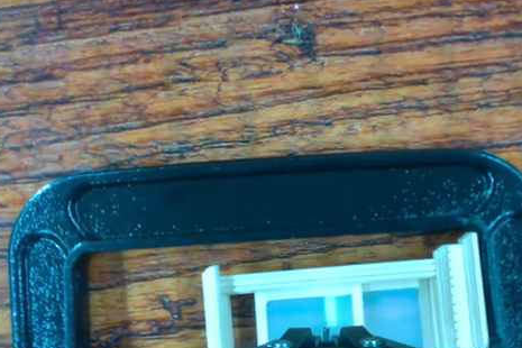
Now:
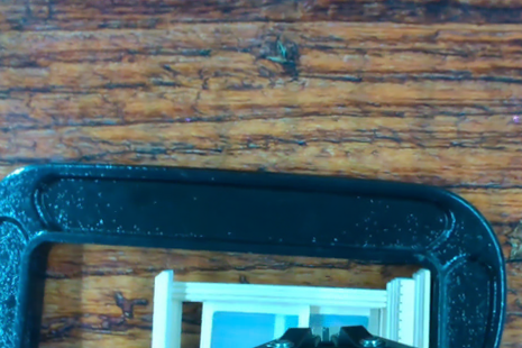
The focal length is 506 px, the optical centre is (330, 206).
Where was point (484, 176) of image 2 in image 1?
[515, 134]
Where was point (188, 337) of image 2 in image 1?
[241, 331]
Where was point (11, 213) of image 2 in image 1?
[47, 229]
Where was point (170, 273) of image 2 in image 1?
[216, 268]
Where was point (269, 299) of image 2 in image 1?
[318, 281]
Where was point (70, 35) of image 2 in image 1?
[82, 42]
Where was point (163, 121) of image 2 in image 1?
[187, 118]
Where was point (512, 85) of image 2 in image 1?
out of view
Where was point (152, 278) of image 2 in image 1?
[197, 277]
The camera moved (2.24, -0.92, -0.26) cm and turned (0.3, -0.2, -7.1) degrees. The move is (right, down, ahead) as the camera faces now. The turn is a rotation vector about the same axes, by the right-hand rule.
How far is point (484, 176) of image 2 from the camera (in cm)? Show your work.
Match in image 1: (515, 134)
Lens distortion: small
Without the rotation = (515, 134) rotated by (-0.3, 0.2, 7.1) degrees = (524, 160)
Disparity in x = 524 - 484 = 40 px
Pixels from centre = 524 - 330 = 194 px
Depth = (focal length * move right - pixels from centre * move ahead) / disparity = (506 * 2.24 - 194 * (-0.26)) / 40 = (1133.44 - (-50.44)) / 40 = 1183.88 / 40 = 29.6 cm
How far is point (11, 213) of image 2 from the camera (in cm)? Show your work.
Match in image 1: (47, 229)
Lens distortion: small
Without the rotation = (47, 229) rotated by (-0.3, 0.2, 7.1) degrees = (48, 197)
Disparity in x = 48 - 11 = 37 px
Pixels from centre = 48 - 330 = -282 px
Depth = (focal length * move right - pixels from centre * move ahead) / disparity = (506 * 2.24 - (-282) * (-0.26)) / 37 = (1133.44 - 73.32) / 37 = 1060.12 / 37 = 28.7 cm
